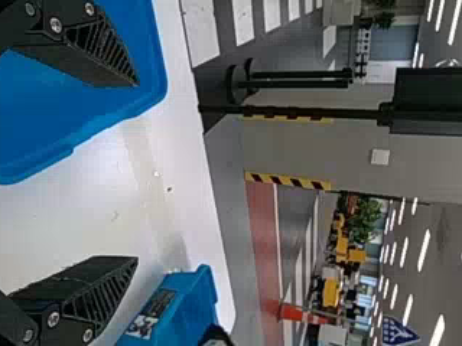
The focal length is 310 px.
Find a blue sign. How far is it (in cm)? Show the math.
Location: (397, 332)
Endpoints: (383, 331), (415, 331)
Apparent span = 415 − 383 = 32 px
Physical span ≈ 40.6 cm
Distance from the camera = focal length × physical span / apparent span = 310 × 40.6 / 32 = 393.3 cm
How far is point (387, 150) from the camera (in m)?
2.34
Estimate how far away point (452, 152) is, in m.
2.18
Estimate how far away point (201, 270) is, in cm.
54.0
